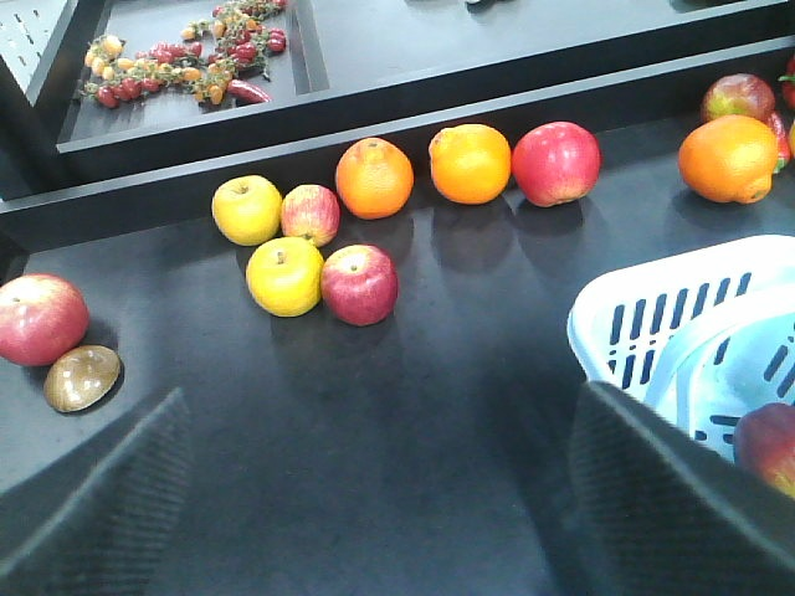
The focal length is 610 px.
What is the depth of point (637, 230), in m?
0.67
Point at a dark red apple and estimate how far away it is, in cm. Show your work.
Pixel: (555, 160)
Opposite edges: (512, 173), (600, 152)
Size in the image = sqrt((600 - 512)^2 + (173 - 152)^2) = 90 px
Actual size: about 9.4 cm
Depth = focal length * actual size / size in the image = 610 * 9.4 / 90 = 63.7 cm
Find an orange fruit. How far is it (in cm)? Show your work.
Pixel: (729, 154)
Opposite edges: (727, 116), (727, 201)
Size in the image = 201 - 116 = 85 px
Actual size: about 8.8 cm
Depth = focal length * actual size / size in the image = 610 * 8.8 / 85 = 63.2 cm
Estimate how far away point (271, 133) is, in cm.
83.0
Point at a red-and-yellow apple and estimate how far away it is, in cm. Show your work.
Pixel: (311, 205)
Opposite edges: (282, 203), (338, 222)
Size in the image = sqrt((338 - 282)^2 + (222 - 203)^2) = 59 px
Actual size: about 6.6 cm
Depth = focal length * actual size / size in the image = 610 * 6.6 / 59 = 68.2 cm
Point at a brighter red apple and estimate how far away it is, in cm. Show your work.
Pixel: (42, 307)
Opposite edges: (44, 273), (44, 364)
Size in the image = 364 - 273 = 91 px
Actual size: about 9.0 cm
Depth = focal length * actual size / size in the image = 610 * 9.0 / 91 = 60.3 cm
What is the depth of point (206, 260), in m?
0.73
